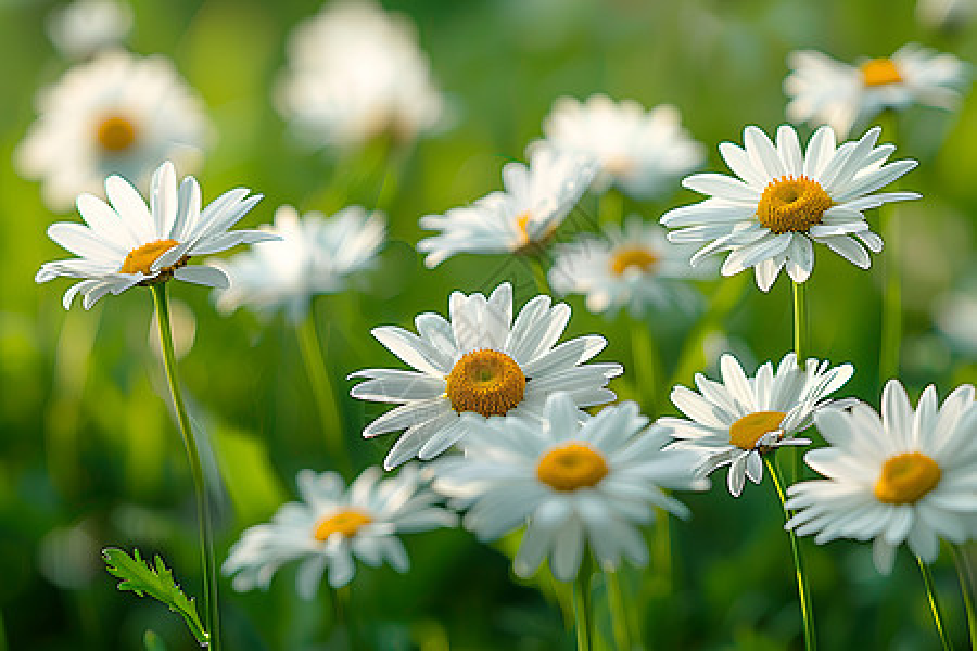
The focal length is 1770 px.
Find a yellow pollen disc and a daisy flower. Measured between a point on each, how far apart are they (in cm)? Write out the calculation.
Yellow pollen disc: pixel (485, 383), depth ≈ 35.2 cm
Daisy flower: pixel (567, 484), depth ≈ 31.3 cm
Difference in the image plane ≈ 2.2 cm
Depth difference = 35.2 - 31.3 = 3.9 cm
Total distance = √(difference in the image plane² + depth difference²) = √(2.2² + 3.9²) = 4.5 cm
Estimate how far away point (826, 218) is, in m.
0.353
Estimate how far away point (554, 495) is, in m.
0.310
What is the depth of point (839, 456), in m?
0.323
